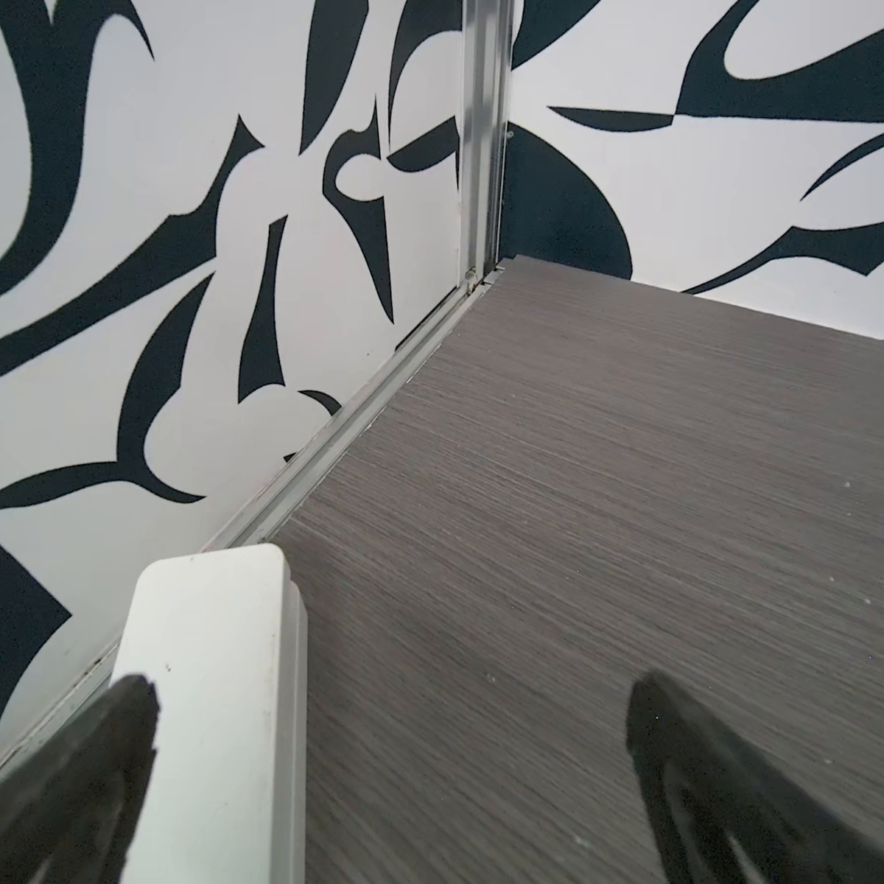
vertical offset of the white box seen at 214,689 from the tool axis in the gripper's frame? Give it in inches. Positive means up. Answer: -3.1
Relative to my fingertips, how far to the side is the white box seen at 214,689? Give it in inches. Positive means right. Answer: -2.5
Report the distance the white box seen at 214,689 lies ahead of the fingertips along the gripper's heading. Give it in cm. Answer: 6.3
